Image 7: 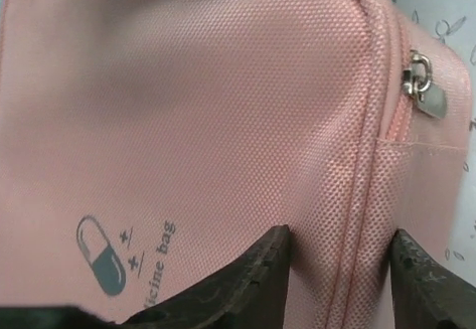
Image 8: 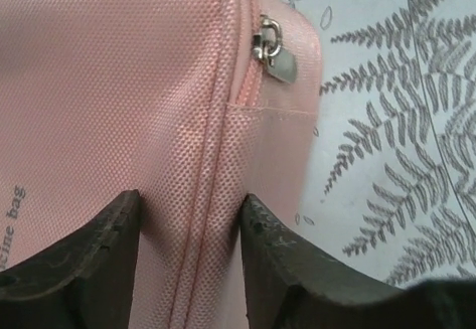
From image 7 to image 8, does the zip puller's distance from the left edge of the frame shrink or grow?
Shrink.

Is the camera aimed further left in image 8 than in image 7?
No.

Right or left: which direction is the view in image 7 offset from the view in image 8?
Left.

